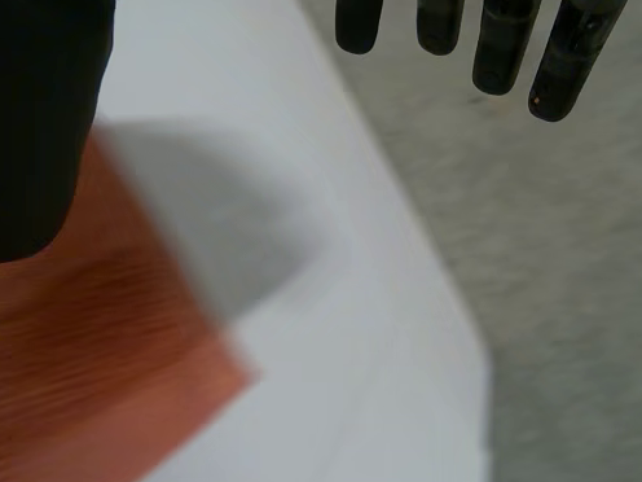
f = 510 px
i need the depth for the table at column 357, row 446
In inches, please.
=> 9 inches
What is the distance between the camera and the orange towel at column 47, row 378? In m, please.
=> 0.13 meters
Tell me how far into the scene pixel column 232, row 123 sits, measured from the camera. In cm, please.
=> 26 centimeters
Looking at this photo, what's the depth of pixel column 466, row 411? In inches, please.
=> 15 inches
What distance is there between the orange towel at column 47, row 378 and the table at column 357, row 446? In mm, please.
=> 142 millimeters
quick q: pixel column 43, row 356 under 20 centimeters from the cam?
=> Yes
